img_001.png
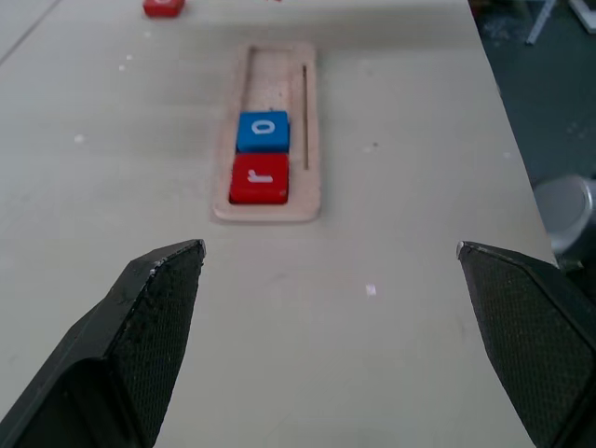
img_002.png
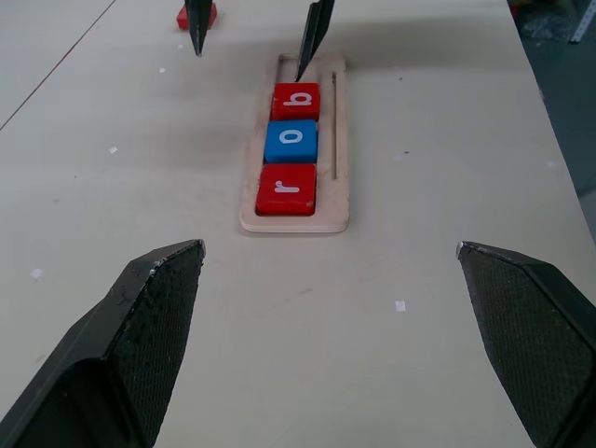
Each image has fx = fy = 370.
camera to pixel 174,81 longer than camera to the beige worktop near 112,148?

Yes

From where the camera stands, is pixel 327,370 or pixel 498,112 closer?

Pretty sure it's pixel 327,370.

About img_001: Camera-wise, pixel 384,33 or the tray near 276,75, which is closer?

The tray near 276,75 is nearer.

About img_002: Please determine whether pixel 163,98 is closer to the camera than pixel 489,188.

No

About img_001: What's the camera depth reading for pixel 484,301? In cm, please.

Its depth is about 8.9 cm.

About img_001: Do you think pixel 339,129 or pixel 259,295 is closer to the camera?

The nearer one is pixel 259,295.

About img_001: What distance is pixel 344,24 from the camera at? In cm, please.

I'd say 30.7 cm.

